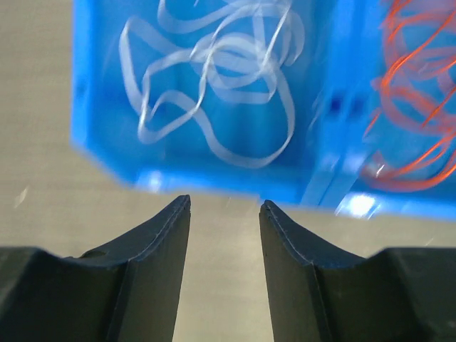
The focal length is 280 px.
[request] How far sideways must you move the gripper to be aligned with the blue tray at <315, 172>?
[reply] 1.8 inches to the right
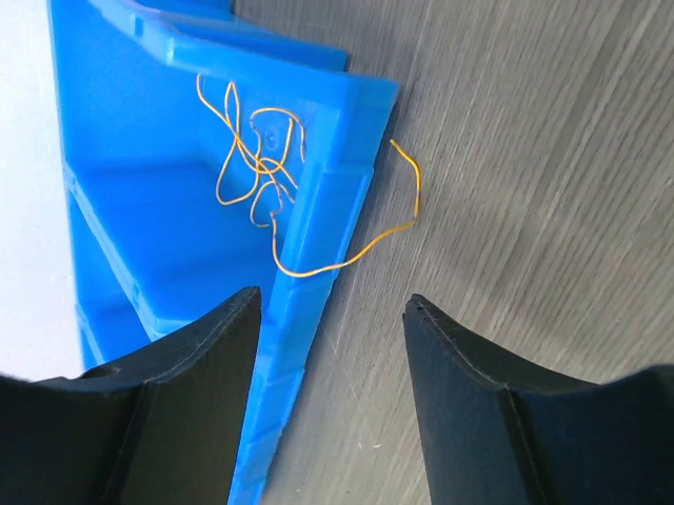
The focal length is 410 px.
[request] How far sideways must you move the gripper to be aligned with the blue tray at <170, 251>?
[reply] 4.1 inches to the left
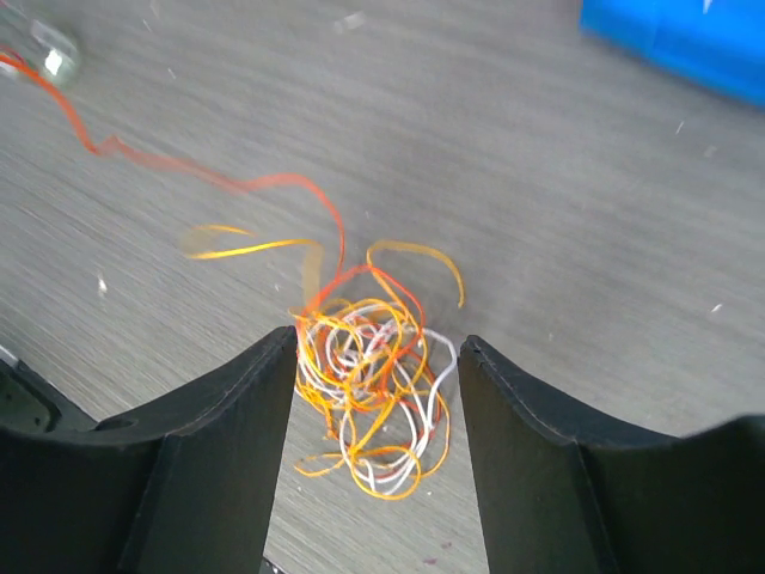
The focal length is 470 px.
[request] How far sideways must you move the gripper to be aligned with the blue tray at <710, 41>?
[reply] 6.4 inches to the right
